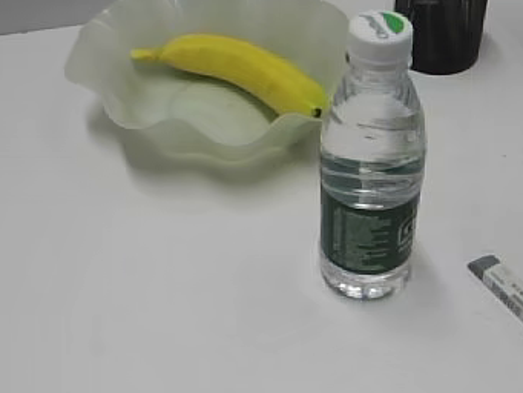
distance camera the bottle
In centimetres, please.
39.8 cm
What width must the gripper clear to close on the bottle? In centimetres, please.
5.7 cm
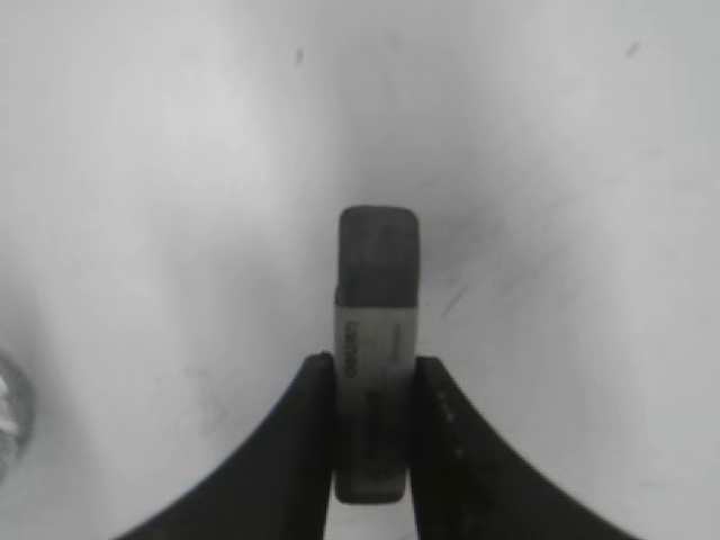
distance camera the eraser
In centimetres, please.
10.4 cm
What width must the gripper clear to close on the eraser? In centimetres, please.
1.6 cm
